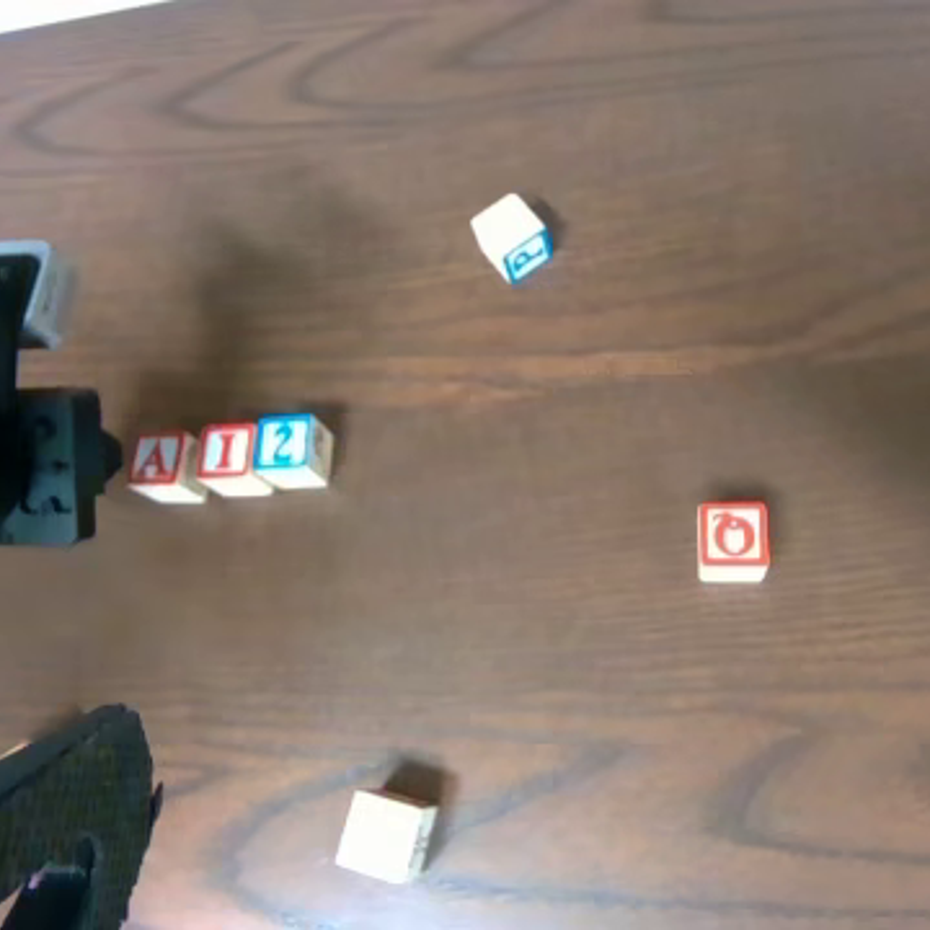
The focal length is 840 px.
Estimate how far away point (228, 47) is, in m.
0.575
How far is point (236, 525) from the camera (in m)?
0.450
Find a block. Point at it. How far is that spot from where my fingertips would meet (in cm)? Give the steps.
Where the fingertips would meet: pixel (543, 769), depth ≈ 9.5 cm
Block: pixel (388, 822), depth ≈ 35.7 cm
Forward = object depth − fingertip depth = 35.7 − 9.5 = 26.2 cm
Right of the fingertips ≈ -6.7 cm
Down from the fingertips ≈ 11.9 cm
Distance = √(forward² + right² + down²) = √(26.2² + (-6.7)² + 11.9²) = 29.5 cm
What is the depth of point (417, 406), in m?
0.457
